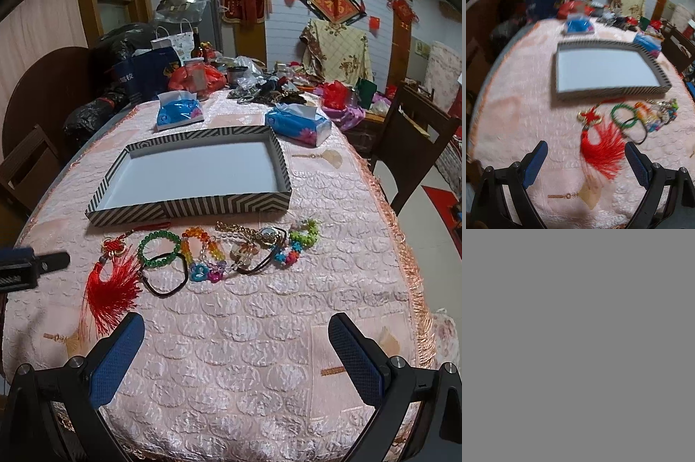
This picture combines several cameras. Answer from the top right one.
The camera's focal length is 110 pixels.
<question>i need the depth for the red tasselled knot ornament at (598, 139)
Give it in centimetres.</question>
<answer>21.0 centimetres.</answer>
<question>Give the depth of the striped shallow cardboard tray at (612, 92) relative to the camera. Give it in centimetres.</question>
<answer>23.6 centimetres.</answer>
<question>Pixel (594, 120) closer than pixel (549, 157)?</question>
<answer>No.</answer>
